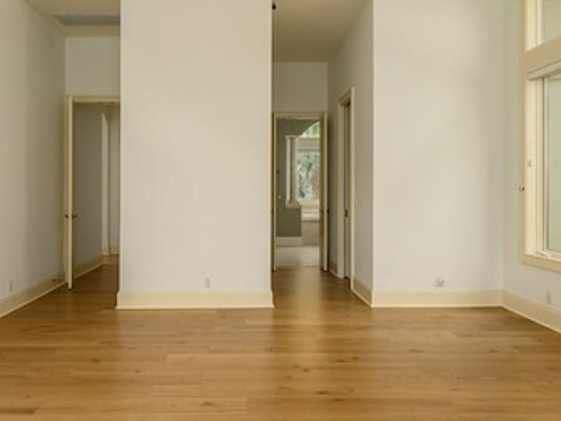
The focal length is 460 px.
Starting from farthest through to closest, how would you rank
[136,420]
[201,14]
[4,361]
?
[201,14], [4,361], [136,420]

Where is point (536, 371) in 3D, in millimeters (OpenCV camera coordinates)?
(1712, 1078, 3283)

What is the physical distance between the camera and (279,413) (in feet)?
8.36

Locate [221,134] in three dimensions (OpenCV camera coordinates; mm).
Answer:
(-632, -800, 4697)

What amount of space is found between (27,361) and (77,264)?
3412 mm

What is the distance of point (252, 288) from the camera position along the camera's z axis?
4.80 m

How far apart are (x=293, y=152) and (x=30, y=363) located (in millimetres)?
11060

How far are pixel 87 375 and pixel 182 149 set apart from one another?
242 cm

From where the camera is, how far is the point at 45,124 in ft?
17.3

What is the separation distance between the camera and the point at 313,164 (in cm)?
1575

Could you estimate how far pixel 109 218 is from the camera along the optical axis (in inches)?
320

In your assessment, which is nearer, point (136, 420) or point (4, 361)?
point (136, 420)

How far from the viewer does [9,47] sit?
4.35 meters

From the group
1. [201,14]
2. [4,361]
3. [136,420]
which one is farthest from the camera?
[201,14]

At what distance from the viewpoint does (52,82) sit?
17.8 feet

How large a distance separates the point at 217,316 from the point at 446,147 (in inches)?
115

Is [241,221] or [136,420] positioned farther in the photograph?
[241,221]

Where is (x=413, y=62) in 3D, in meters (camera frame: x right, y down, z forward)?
(1.36, -1.55, 4.81)

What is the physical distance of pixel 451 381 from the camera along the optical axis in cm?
308

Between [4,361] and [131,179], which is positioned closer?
[4,361]

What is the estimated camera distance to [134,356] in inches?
132

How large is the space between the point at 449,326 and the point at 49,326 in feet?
11.9

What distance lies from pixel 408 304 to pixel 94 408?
11.0ft
